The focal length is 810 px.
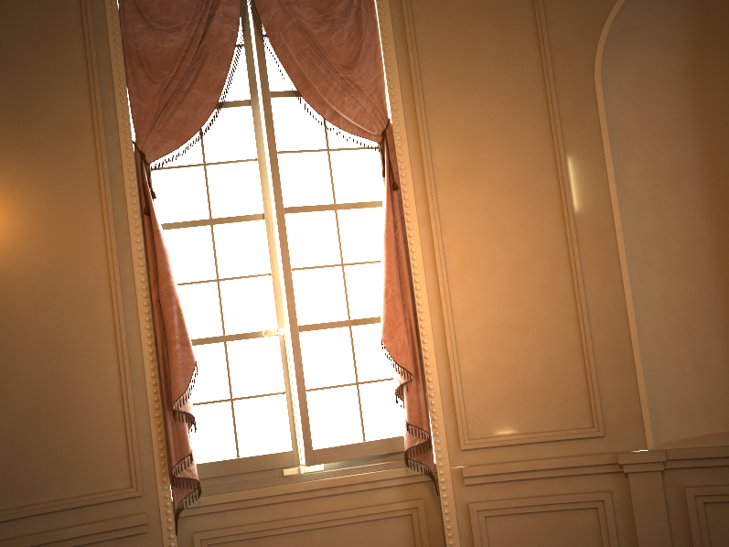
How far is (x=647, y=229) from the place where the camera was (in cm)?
409

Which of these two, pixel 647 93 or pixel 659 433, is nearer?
pixel 659 433

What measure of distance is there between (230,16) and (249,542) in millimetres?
2718

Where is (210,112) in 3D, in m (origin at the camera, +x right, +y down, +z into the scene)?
(-0.78, -0.82, 4.18)

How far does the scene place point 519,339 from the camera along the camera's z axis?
13.1ft

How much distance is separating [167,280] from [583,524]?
91.3 inches

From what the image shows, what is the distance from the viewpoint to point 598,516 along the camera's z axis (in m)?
3.86

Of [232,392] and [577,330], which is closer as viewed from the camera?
[577,330]

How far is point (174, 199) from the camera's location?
4.30 metres

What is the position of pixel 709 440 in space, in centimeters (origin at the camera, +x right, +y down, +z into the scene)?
(166, 80, 386)

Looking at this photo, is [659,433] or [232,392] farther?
[232,392]

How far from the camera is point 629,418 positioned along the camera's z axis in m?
3.83

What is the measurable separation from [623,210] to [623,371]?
2.57 ft

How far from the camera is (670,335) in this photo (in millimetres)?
4053

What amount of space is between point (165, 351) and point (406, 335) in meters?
1.17

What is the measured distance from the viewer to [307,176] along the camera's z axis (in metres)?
4.31

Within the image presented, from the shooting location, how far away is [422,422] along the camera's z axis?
13.1 ft

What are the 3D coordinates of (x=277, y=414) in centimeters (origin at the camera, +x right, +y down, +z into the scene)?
(-46, 74, 423)

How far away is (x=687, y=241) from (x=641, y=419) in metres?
0.97

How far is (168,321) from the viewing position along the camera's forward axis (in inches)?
151

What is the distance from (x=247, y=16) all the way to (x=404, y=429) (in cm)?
236
